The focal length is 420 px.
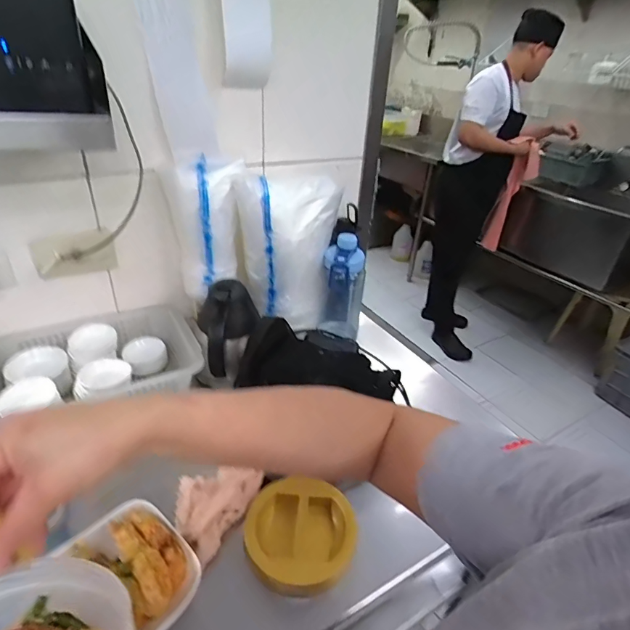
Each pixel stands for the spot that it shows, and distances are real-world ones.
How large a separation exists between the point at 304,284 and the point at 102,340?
0.369m

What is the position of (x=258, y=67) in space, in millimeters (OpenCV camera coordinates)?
(-93, -412, 695)

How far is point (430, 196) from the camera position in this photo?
96.18 inches

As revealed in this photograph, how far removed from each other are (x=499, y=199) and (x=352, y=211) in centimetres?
159.6

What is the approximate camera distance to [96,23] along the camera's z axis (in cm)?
55.9

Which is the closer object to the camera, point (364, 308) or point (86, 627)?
point (86, 627)

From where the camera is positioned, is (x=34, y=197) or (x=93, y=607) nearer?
(x=93, y=607)

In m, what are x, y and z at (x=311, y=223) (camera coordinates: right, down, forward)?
(-0.006, -0.163, 0.750)

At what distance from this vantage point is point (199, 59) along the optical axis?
635 mm

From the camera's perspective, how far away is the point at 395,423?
1.144 ft

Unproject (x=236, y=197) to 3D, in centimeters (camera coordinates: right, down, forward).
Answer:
(-13.0, -19.5, 69.6)

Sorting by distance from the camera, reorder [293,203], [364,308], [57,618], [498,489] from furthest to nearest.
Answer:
[364,308], [293,203], [57,618], [498,489]

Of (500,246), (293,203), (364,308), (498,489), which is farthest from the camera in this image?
(364,308)

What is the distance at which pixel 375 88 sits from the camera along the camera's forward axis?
81.3 cm

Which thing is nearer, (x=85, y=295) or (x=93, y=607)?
(x=93, y=607)

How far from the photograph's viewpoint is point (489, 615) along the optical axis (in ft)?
0.714

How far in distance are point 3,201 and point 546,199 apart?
87.94 inches

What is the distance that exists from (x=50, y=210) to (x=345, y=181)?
1.778 ft

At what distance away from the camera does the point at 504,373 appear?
2.383 metres

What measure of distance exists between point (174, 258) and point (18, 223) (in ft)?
0.775

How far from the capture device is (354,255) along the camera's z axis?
80.1 cm

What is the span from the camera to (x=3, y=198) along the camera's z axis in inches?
24.57

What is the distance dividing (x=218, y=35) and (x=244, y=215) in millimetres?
263
